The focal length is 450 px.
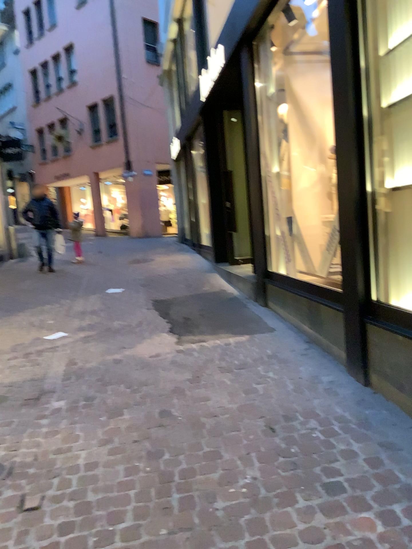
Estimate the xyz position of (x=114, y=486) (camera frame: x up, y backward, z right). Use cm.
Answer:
(-101, -210, -42)

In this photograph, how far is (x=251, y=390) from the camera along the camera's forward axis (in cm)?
301

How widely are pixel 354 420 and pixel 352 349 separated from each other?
51 centimetres

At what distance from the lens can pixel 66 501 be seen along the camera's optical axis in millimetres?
2018

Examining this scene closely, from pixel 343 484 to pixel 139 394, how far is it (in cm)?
157

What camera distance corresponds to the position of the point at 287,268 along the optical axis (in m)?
4.60

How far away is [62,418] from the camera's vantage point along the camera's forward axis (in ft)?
9.40

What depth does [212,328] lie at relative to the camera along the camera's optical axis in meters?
4.45

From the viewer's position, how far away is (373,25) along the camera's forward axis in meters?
2.80

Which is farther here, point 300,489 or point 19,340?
point 19,340

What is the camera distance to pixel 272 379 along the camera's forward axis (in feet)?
10.4

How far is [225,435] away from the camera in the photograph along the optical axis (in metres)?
2.47

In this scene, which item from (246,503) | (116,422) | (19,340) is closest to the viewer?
(246,503)

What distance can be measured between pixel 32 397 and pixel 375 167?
2808 millimetres

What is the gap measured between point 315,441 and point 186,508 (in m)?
0.77

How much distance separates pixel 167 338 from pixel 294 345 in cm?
120

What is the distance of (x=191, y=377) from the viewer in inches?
131

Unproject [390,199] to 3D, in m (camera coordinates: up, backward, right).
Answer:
(0.42, -2.76, 1.13)

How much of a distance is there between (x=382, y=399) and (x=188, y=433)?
1.19 meters

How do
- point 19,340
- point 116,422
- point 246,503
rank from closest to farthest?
point 246,503 → point 116,422 → point 19,340

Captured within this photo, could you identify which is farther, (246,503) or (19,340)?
(19,340)

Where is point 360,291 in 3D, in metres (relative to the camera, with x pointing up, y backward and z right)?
(-0.14, -2.80, 0.96)
